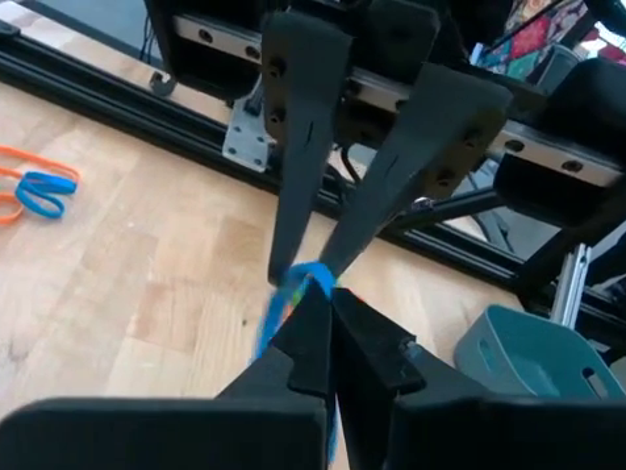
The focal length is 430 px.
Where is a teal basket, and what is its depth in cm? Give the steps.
Position in the image: (524, 354)
Edges: (462, 339), (617, 380)
Size in the image = √((617 - 462)² + (380 - 339)²) = 160 px
True size ≈ 16.2 cm
Distance from the camera = focal length × true size / size in the image = 430 × 16.2 / 160 = 43.5 cm
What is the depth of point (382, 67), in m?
0.15
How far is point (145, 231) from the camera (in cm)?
35.6
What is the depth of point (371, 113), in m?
0.17
